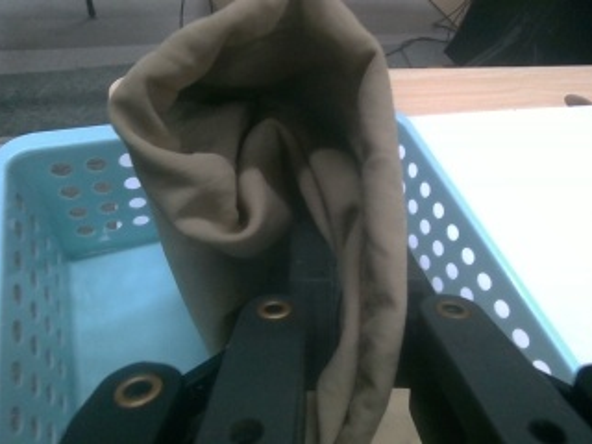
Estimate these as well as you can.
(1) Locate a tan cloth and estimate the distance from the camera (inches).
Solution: (280, 167), 4.2 inches
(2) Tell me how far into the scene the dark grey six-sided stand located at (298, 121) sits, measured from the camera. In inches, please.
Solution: not in frame
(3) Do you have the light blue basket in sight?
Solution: yep
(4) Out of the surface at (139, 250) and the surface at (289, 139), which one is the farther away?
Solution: surface at (139, 250)
